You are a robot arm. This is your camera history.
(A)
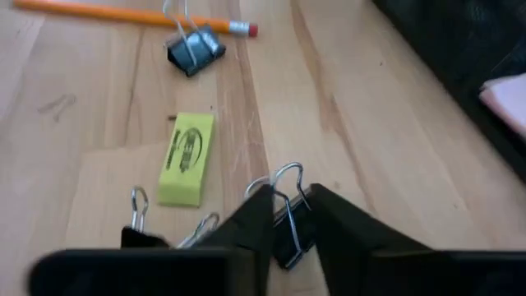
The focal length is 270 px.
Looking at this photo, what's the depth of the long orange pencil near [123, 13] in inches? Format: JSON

{"value_in": 7.3}

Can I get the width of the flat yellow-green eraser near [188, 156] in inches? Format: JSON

{"value_in": 0.8}

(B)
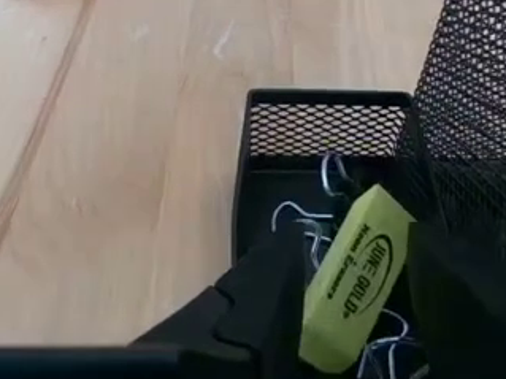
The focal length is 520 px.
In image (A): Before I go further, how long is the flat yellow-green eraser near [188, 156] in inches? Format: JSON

{"value_in": 1.9}

